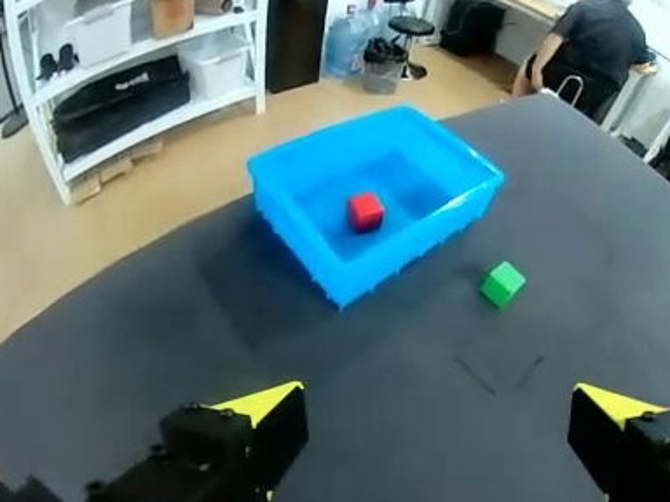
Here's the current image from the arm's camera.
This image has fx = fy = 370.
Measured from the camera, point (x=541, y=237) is 40 cm away.
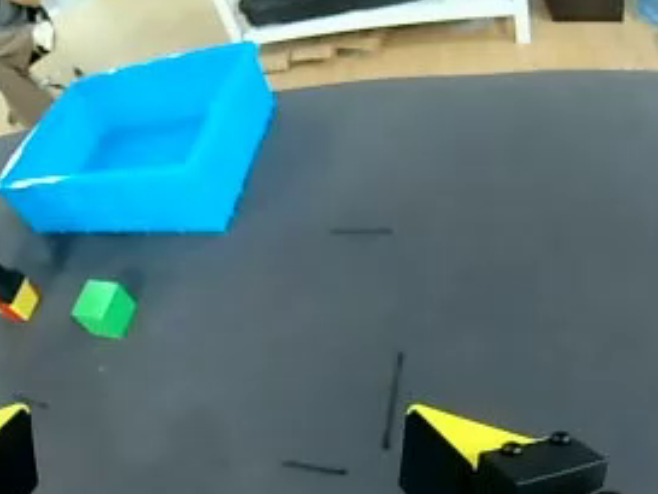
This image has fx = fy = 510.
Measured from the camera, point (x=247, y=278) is 35 cm away.
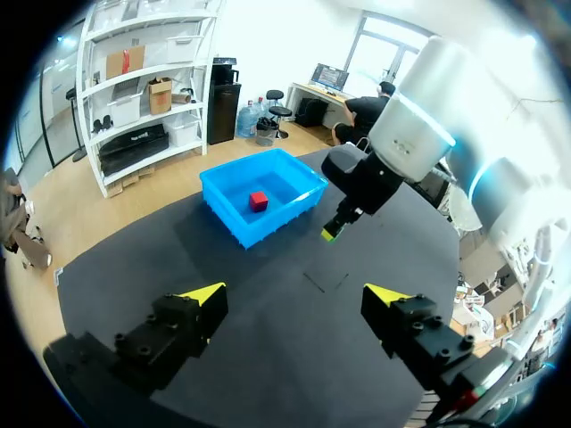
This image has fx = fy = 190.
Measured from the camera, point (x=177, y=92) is 123 cm away.
